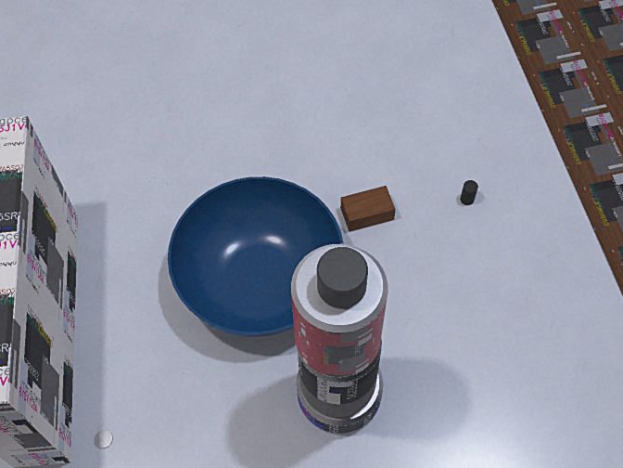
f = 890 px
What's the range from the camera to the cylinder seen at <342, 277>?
Its depth is about 25.5 inches.
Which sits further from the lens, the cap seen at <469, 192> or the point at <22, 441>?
It's the cap seen at <469, 192>.
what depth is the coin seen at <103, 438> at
I'd say 34.7 inches.
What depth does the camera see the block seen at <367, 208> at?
Around 38.3 inches.
